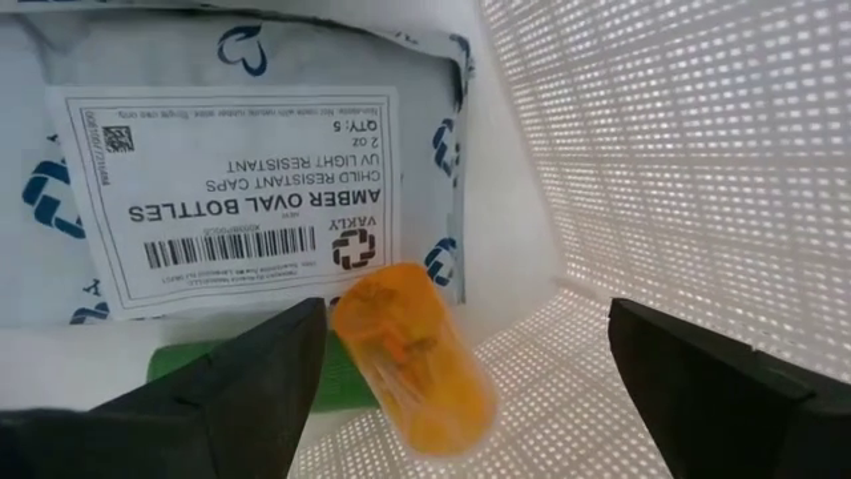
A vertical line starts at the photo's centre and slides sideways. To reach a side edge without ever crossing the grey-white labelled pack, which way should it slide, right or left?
right
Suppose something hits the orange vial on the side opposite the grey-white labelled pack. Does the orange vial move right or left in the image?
left
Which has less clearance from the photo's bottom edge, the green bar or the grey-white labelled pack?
the green bar
